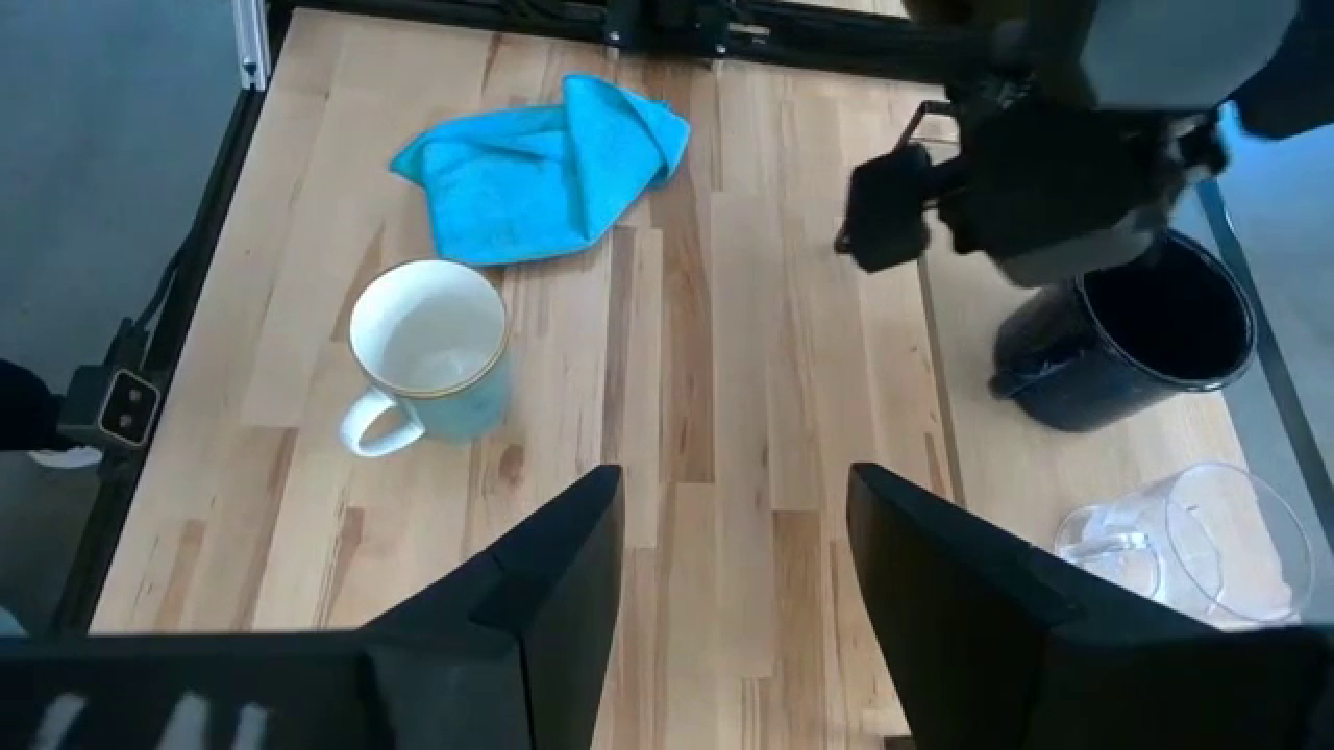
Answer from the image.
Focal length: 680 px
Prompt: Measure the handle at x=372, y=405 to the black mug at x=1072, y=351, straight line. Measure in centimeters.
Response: 40 centimeters.

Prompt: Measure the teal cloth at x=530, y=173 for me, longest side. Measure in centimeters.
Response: 25 centimeters.

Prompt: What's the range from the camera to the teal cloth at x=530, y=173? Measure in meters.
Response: 0.59 meters.

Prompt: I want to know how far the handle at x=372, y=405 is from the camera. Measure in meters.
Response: 0.41 meters.

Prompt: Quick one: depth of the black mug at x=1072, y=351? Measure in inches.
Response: 14 inches.

